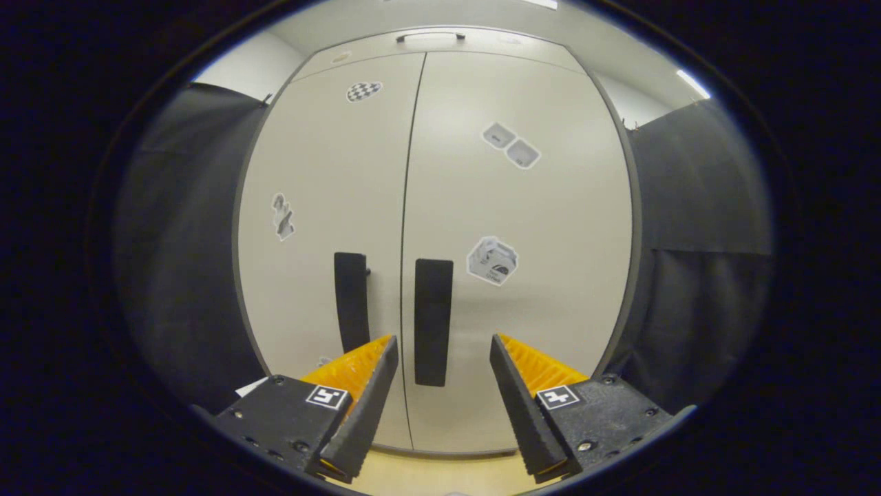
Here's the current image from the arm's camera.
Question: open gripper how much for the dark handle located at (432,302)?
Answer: 3 centimeters

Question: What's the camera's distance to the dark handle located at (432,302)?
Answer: 18 centimeters

